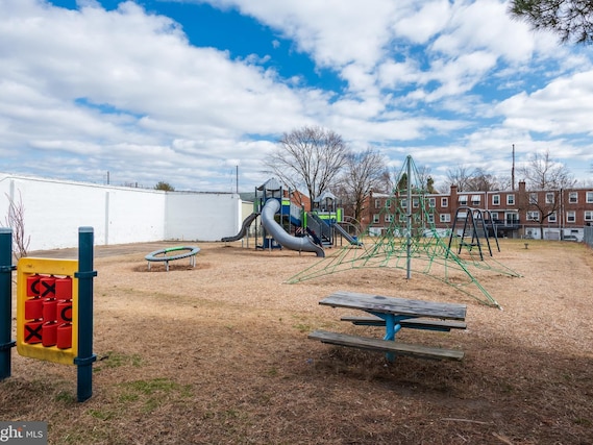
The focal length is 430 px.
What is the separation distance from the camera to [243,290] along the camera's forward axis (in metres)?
9.58

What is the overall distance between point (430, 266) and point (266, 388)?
11505 mm

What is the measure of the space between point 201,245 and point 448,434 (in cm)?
2582

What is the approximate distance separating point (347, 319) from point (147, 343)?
8.13 ft

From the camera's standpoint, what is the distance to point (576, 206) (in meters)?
52.3

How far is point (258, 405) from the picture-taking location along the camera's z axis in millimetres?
3535

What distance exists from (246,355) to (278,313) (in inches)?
92.0

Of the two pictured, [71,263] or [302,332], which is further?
[302,332]

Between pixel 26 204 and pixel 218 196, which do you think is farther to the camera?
pixel 218 196

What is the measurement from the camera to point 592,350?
16.8ft

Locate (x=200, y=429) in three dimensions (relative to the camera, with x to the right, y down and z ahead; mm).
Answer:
(-698, 1513, 3144)

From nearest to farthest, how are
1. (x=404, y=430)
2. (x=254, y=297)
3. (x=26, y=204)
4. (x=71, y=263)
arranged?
(x=404, y=430)
(x=71, y=263)
(x=254, y=297)
(x=26, y=204)

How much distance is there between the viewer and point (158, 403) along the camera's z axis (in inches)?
141

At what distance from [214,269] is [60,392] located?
33.1 feet

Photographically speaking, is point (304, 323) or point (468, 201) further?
point (468, 201)

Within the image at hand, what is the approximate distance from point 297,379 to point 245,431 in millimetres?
1080

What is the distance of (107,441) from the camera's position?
9.86 feet

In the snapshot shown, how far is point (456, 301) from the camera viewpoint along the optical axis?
8.20 metres

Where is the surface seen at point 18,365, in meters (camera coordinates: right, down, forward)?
(-2.90, 1.49, 4.55)

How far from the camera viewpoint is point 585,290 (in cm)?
986

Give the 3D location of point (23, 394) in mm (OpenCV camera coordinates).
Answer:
(-2375, 1497, 3795)

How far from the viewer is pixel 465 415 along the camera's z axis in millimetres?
3321

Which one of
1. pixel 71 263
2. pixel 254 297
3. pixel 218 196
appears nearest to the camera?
pixel 71 263
